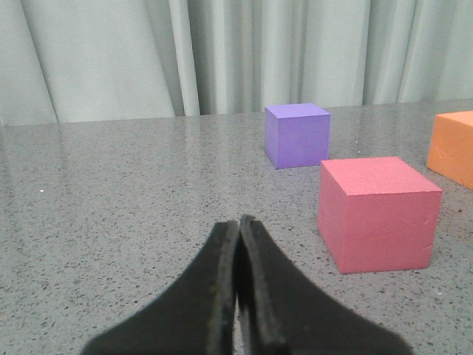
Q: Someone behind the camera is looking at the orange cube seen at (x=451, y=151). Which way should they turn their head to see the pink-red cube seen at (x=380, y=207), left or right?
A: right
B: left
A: B
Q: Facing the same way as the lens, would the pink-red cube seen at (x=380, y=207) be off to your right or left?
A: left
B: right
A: B
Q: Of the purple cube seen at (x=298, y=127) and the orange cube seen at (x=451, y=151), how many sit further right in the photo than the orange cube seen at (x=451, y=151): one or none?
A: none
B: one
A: A
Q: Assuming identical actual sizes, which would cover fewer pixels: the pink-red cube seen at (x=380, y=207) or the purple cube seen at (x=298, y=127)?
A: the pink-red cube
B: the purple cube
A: B
